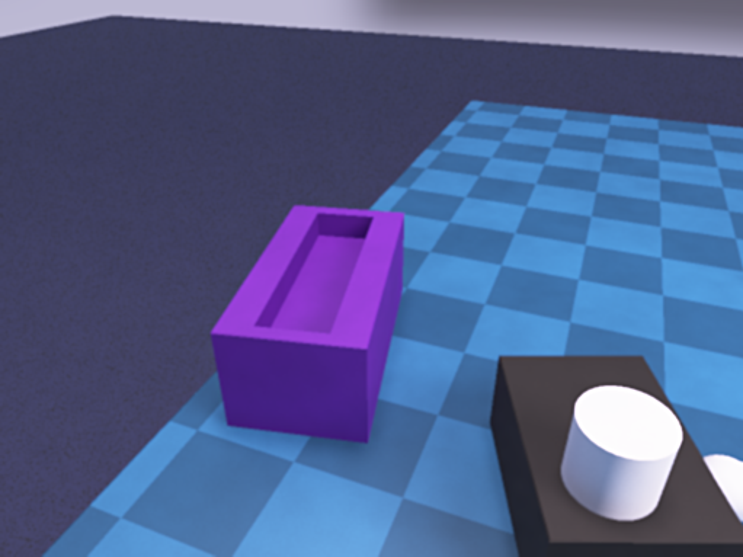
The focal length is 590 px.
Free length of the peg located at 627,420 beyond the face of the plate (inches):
1.0
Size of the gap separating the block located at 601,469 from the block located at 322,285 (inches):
2.0
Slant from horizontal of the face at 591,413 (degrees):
0
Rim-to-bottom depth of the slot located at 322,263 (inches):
0.6
